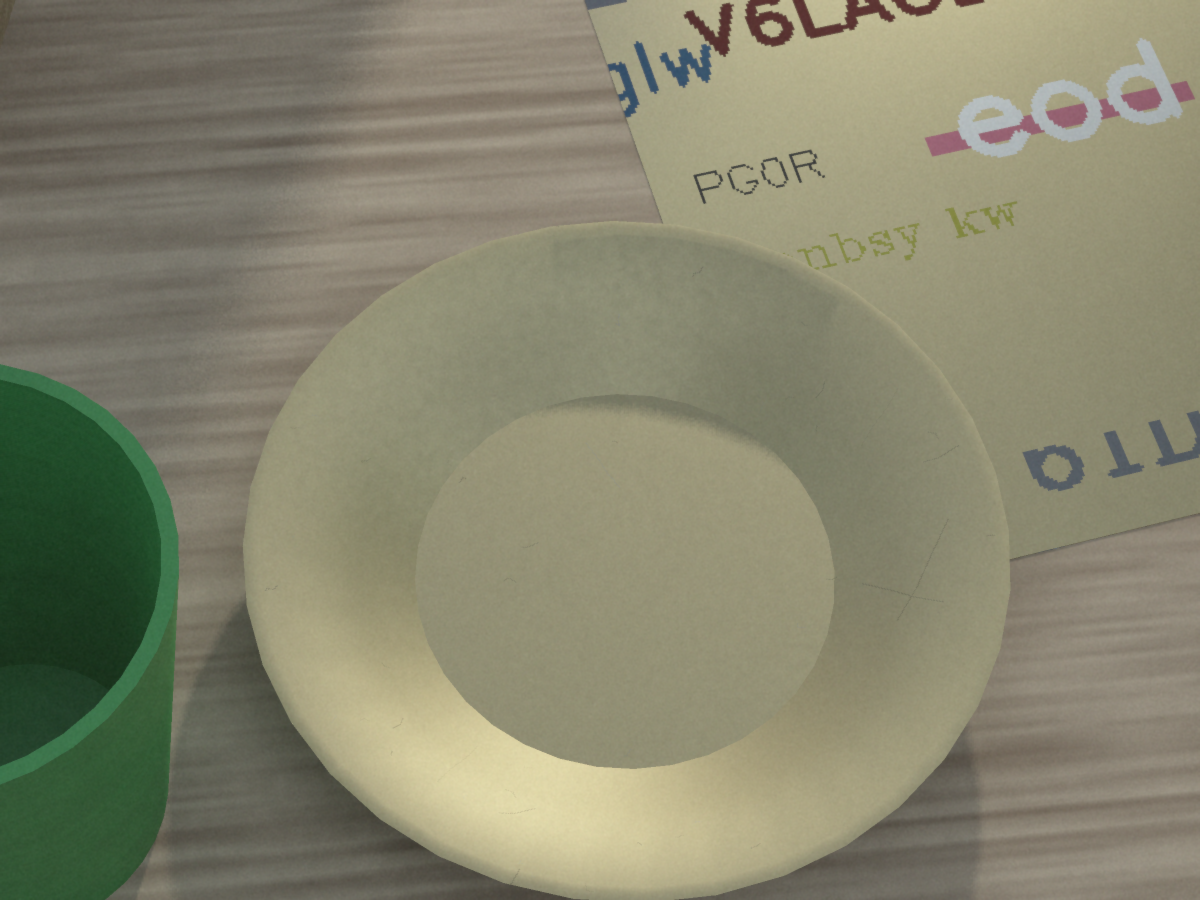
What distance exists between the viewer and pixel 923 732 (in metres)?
0.534

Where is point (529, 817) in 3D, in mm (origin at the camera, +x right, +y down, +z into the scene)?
(-14, 71, 529)

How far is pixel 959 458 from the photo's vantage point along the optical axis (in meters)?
0.564

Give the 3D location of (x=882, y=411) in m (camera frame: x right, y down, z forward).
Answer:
(0.060, -0.008, 0.574)

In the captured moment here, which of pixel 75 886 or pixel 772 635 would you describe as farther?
pixel 772 635

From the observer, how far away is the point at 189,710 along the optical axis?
0.552m

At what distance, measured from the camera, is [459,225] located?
613 mm

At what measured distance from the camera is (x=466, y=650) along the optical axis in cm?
55.6

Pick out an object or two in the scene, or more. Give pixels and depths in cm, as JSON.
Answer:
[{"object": "plate", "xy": [626, 561], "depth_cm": 56.7}]

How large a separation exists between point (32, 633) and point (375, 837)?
0.080 m

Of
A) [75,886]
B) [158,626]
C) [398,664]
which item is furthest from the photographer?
[398,664]

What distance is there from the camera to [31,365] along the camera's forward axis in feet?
1.941

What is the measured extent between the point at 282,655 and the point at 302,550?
0.085 feet

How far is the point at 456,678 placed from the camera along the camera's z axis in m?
0.553

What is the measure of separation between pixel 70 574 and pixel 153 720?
2.16 inches

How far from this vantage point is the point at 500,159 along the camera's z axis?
0.622 m

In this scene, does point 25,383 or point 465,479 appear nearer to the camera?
point 25,383

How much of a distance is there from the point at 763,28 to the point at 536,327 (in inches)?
4.19
